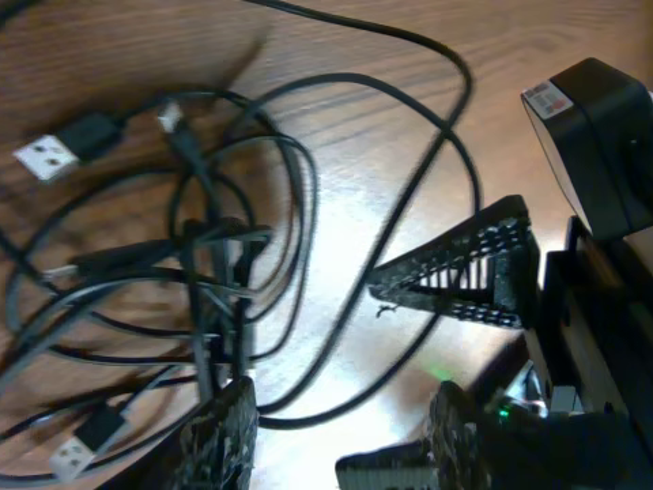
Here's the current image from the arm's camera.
Input: Compute the depth of the flat silver-tipped USB plug located at x=48, y=154 in camera coordinates.
Output: About 5.8 inches from the camera.
Input: Estimate the distance from the camera to the spot at pixel x=242, y=456.
Output: I'd estimate 3.1 inches.
Input: Along the viewing direction, how far away is the spot at pixel x=113, y=428?
Output: Its depth is about 7.3 inches.
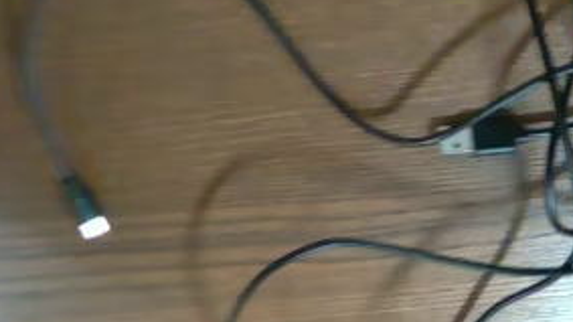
Input: Compute the depth of the spot at pixel x=162, y=106 in camera coordinates.
Output: About 10.9 inches from the camera.
Input: Estimate the distance from the camera to the spot at pixel x=452, y=5.
Output: I'd estimate 9.8 inches.
Input: Along the viewing direction, how far away is the small plug located at x=92, y=223?
Output: Its depth is about 11.5 inches.
